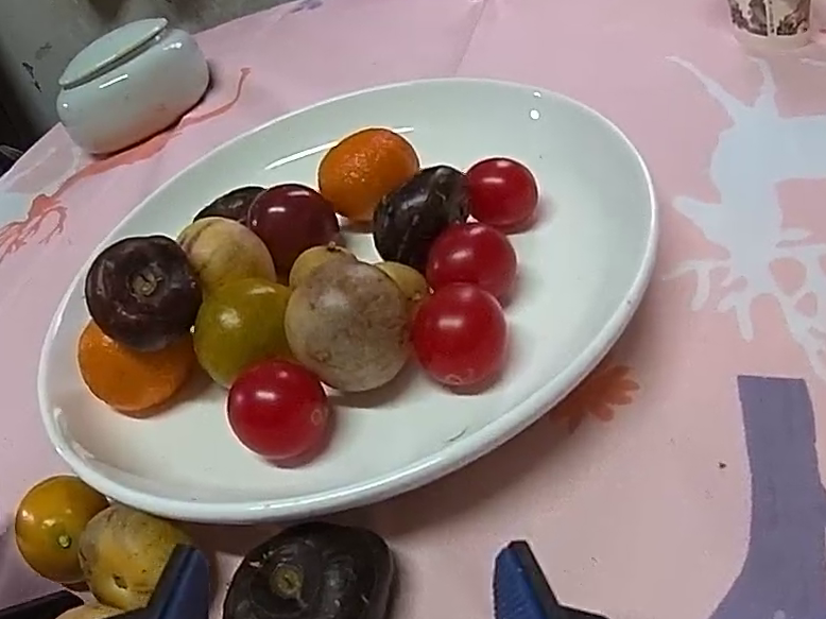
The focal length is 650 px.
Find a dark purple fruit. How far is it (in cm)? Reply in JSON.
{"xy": [425, 205], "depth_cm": 22.0}
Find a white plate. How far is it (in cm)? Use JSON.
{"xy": [584, 257], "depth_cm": 22.5}
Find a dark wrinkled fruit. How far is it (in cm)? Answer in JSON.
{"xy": [307, 602], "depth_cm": 16.1}
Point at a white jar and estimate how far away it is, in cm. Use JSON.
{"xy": [141, 75], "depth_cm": 46.5}
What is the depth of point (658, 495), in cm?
16.7
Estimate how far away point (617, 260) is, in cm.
20.3
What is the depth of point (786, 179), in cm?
22.4
